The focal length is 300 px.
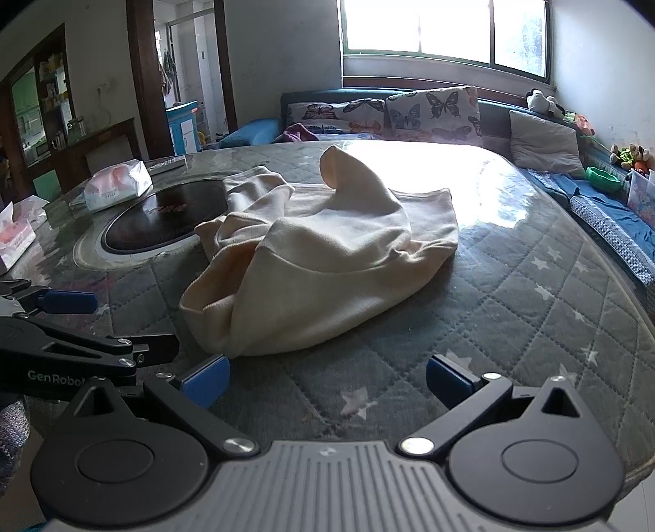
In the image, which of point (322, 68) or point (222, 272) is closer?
point (222, 272)

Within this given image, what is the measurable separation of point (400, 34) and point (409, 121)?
1.199 metres

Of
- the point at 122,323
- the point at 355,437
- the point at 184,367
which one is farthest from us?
the point at 122,323

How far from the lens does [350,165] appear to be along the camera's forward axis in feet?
1.122

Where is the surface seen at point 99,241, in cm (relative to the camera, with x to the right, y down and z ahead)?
(-34.0, -6.3, 35.0)

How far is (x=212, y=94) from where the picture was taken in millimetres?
3485

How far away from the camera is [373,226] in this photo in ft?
0.927

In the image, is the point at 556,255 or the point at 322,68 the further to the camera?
the point at 322,68

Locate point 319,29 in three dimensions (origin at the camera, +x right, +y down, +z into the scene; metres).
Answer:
(-0.068, -1.650, 1.448)

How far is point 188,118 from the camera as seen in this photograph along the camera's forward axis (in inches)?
107.84

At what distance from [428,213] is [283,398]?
0.252 meters

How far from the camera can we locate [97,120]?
1.741 metres

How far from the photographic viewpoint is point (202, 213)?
0.381 meters

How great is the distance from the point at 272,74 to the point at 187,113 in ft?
5.340

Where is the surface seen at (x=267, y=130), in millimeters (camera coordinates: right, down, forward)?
(-343, -848, 1503)

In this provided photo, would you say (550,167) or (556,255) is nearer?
(556,255)

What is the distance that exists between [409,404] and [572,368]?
0.440 ft

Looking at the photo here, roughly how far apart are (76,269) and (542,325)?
516mm

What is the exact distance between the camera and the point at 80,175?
1.913 meters

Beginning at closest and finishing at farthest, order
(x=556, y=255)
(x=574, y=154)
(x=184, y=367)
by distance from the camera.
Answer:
(x=184, y=367)
(x=556, y=255)
(x=574, y=154)

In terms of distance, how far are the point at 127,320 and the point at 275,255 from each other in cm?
15.5

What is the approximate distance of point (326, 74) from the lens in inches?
65.57

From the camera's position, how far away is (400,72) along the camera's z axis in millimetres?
2051
